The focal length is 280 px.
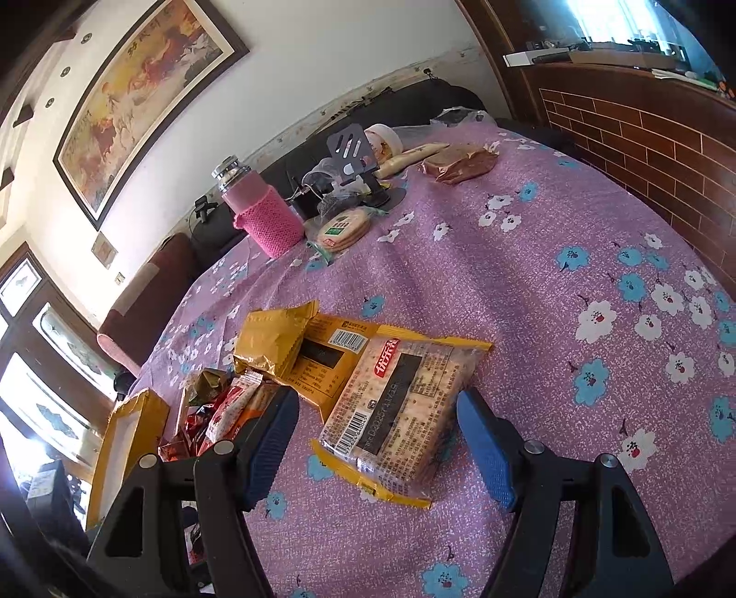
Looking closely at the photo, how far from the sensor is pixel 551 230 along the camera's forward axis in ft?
0.583

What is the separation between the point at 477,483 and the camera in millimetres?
110

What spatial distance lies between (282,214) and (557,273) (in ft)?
1.271

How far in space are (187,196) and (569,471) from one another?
216.1cm

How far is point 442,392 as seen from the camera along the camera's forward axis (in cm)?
13.7

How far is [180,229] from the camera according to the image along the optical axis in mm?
1645

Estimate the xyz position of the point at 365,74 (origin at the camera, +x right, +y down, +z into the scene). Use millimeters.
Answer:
(-54, -1346, 1145)

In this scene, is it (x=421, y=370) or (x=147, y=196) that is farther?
(x=147, y=196)

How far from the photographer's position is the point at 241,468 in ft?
0.206

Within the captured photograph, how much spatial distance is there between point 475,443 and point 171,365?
1.697 ft

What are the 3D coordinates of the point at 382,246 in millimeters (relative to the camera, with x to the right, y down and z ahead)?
(7, -72, 287)

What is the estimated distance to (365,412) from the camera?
15.1 cm

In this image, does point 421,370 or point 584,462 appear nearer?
point 584,462

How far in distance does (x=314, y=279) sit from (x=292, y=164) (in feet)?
4.326

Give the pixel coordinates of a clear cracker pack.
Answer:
(405,410)

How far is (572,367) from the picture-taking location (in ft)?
0.393

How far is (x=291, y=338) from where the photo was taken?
204 millimetres

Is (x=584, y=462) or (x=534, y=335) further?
(x=534, y=335)
